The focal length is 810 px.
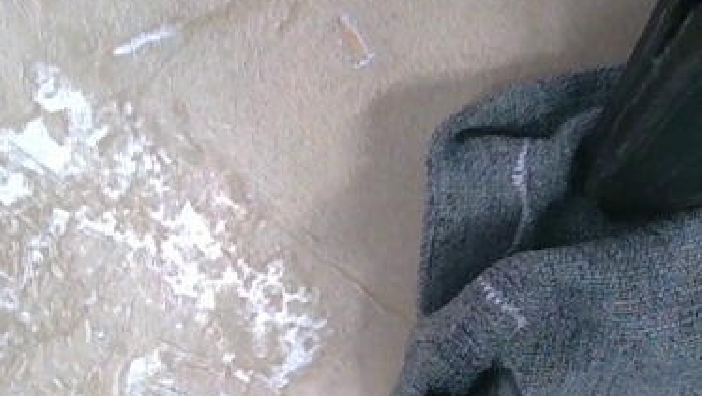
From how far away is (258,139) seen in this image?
161mm

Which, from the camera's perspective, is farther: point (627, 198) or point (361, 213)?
point (361, 213)

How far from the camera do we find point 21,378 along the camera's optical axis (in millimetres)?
175

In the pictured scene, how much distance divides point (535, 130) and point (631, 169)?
22 mm

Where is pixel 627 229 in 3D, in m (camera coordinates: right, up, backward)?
(0.052, -0.006, -0.146)

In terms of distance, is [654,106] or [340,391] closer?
[654,106]

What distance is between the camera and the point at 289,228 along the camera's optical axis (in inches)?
6.54

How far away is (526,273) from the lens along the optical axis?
0.454ft

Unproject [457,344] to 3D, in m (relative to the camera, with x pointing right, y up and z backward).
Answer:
(0.018, -0.025, -0.138)

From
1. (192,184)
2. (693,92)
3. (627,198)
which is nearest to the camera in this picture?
(693,92)

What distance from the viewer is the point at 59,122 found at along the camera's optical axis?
6.33 inches

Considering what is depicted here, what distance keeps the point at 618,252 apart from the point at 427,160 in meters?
0.043

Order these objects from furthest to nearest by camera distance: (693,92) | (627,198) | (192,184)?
(192,184) → (627,198) → (693,92)

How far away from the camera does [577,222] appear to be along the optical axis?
0.495 ft

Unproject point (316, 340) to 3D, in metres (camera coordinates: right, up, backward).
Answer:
(-0.007, -0.030, -0.173)

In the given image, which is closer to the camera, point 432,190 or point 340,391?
point 432,190

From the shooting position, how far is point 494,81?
0.157 meters

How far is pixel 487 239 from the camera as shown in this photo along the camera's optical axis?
15.0cm

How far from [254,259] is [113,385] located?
4.0 centimetres

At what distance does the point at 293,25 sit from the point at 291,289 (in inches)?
2.06

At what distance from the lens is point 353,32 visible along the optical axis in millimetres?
155

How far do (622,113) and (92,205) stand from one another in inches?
3.94

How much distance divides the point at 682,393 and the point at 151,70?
12.4 centimetres
